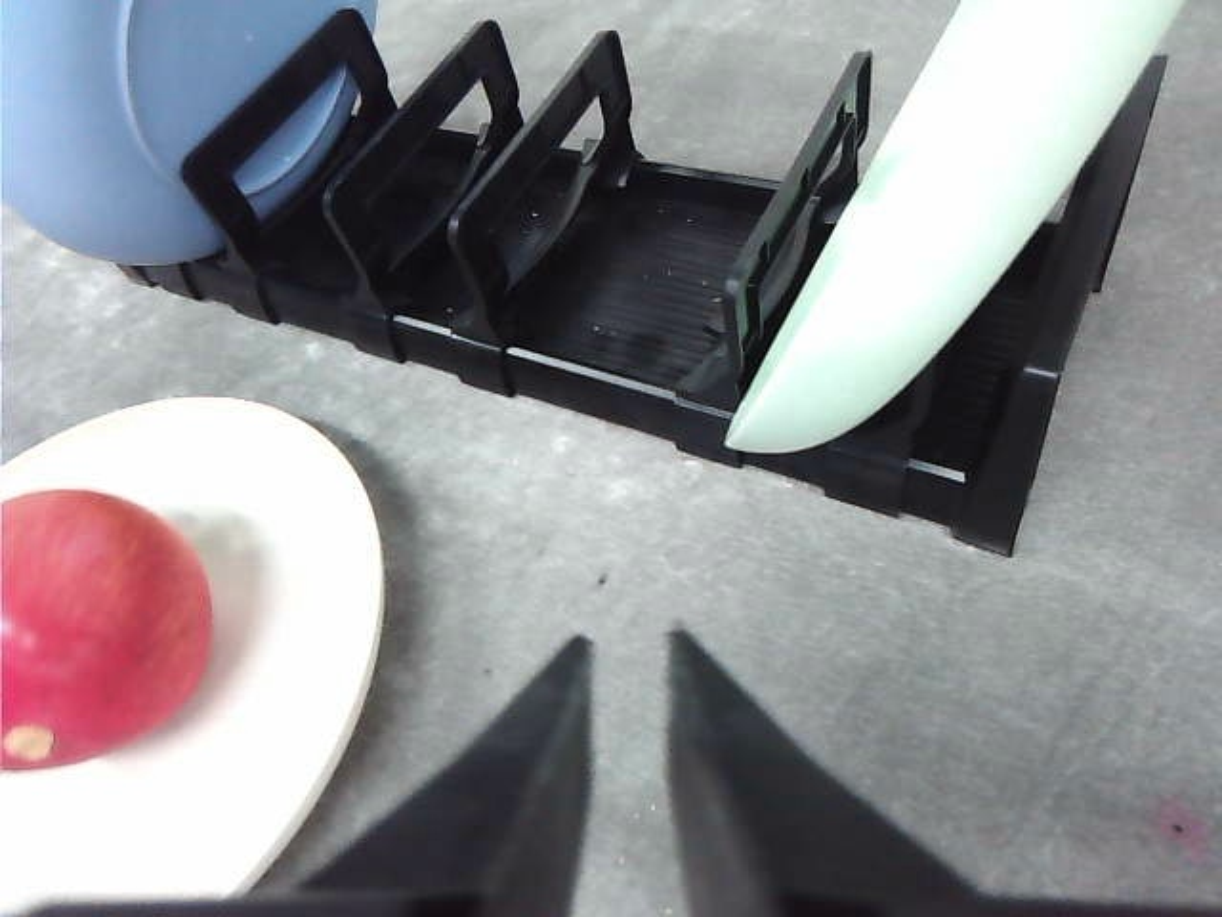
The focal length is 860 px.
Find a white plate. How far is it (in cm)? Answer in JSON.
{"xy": [184, 812], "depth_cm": 25.7}
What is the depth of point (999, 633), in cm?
23.5
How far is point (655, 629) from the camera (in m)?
0.258
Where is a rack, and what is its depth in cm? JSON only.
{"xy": [613, 285], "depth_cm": 33.5}
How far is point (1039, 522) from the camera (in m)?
0.251
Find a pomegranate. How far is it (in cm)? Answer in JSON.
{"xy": [107, 606], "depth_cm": 22.9}
